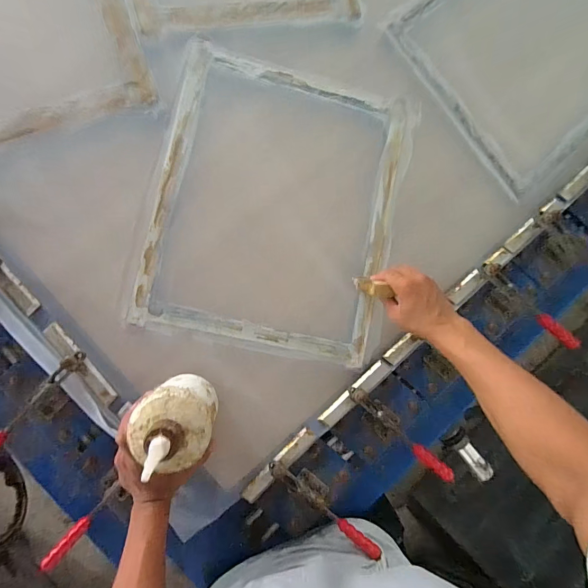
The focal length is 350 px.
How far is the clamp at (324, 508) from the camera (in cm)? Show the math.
Opposite edges: (269, 463), (382, 558)
Real span ~ 23.5 cm
Apparent span = sqrt((382 - 269)**2 + (558 - 463)**2) = 148 px
Distance from the camera = focal length * real span / apparent span = 350 * 23.5 / 148 = 55.6 cm
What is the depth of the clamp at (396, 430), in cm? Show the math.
Opposite edges: (352, 388), (453, 482)
Real span ~ 22.8 cm
Apparent span = sqrt((453 - 352)**2 + (482 - 388)**2) = 138 px
Distance from the camera = focal length * real span / apparent span = 350 * 22.8 / 138 = 57.8 cm
